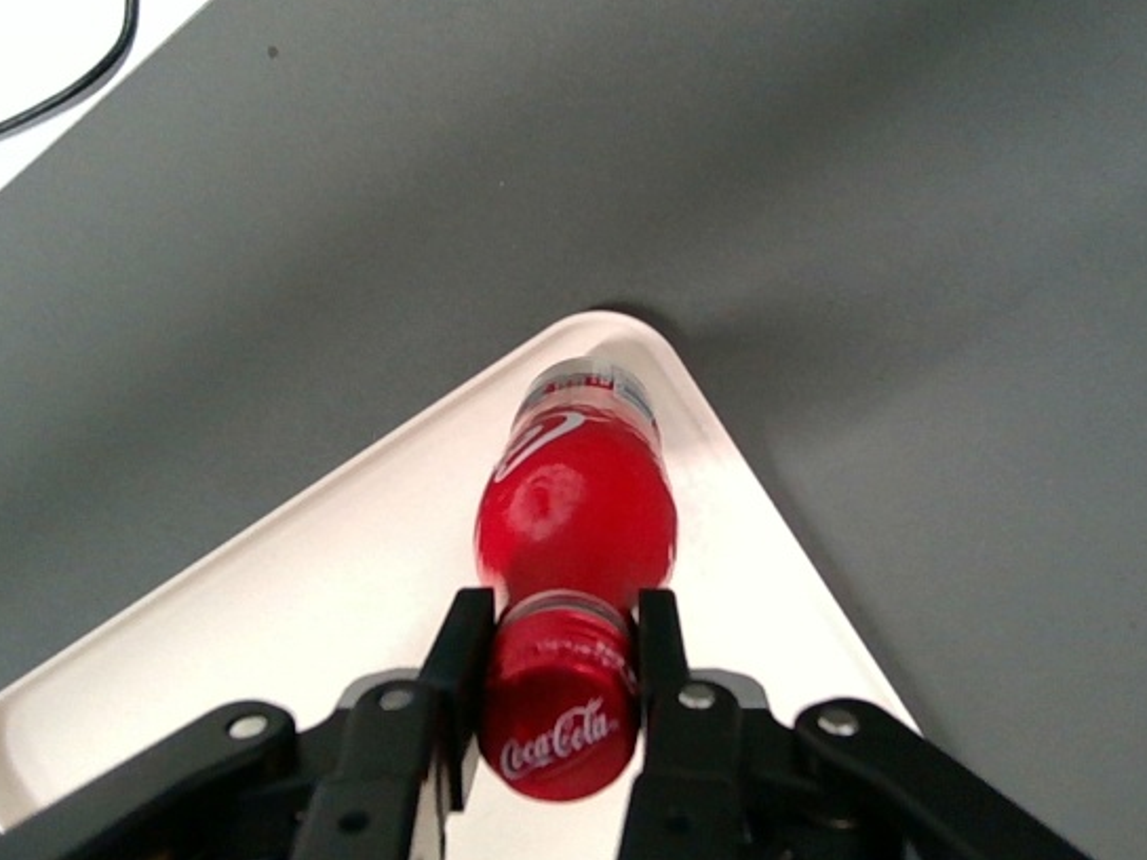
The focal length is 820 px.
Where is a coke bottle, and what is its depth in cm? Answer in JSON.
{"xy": [574, 509], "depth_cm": 16.5}
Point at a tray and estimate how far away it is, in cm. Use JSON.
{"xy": [239, 633], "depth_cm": 34.7}
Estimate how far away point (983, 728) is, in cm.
31.8
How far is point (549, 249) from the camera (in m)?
0.320
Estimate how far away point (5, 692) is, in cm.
36.1
